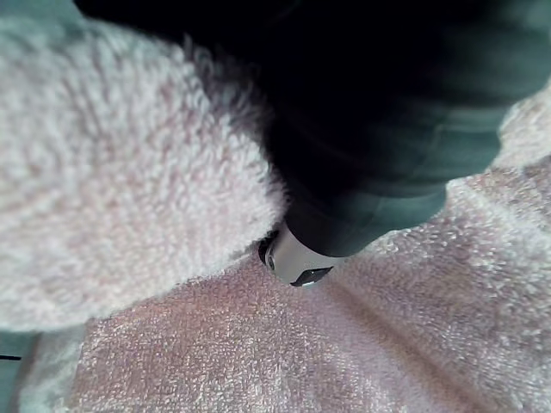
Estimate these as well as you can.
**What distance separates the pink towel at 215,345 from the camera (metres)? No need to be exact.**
0.13 metres.

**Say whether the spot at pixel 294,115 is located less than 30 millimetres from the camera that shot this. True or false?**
False.

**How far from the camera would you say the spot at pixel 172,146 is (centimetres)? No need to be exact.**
6 centimetres.

